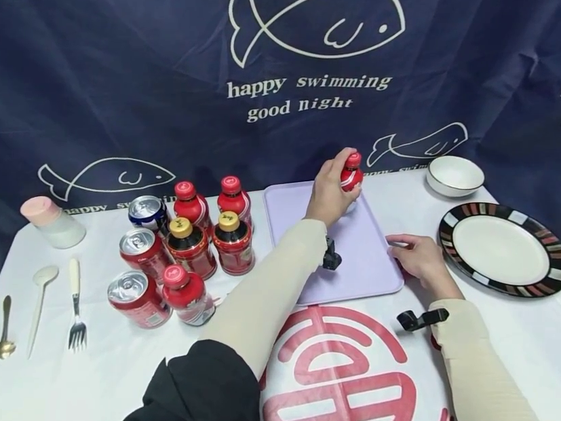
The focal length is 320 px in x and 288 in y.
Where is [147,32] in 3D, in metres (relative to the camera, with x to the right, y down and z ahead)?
(-0.156, -0.232, 0.371)

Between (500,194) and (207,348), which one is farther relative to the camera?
(500,194)

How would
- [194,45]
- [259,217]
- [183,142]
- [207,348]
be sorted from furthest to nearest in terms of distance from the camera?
[259,217], [183,142], [194,45], [207,348]

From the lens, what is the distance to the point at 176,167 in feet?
1.94

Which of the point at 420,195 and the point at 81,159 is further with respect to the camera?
the point at 420,195

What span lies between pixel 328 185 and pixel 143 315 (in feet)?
1.17

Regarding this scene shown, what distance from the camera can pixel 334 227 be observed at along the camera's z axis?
0.64 metres

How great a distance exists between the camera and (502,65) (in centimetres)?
55.6

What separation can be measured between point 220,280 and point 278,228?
0.16 metres

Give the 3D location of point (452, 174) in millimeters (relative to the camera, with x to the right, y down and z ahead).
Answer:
(359, -83, 671)

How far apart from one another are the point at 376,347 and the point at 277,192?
367 millimetres

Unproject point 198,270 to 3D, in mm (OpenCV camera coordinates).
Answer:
(-135, 108, 522)

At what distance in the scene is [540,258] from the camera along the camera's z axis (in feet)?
1.88

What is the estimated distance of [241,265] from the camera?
1.785ft

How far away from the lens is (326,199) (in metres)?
0.52

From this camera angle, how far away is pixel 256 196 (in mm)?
689

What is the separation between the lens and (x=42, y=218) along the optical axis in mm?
541

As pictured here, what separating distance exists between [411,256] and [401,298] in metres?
0.09

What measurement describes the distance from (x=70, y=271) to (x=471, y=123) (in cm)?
83.8

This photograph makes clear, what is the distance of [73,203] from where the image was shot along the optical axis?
628 millimetres

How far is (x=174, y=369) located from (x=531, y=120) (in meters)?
0.70

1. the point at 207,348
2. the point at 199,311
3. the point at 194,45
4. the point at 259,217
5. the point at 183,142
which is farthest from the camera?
the point at 259,217

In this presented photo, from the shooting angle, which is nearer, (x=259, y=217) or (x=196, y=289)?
(x=196, y=289)
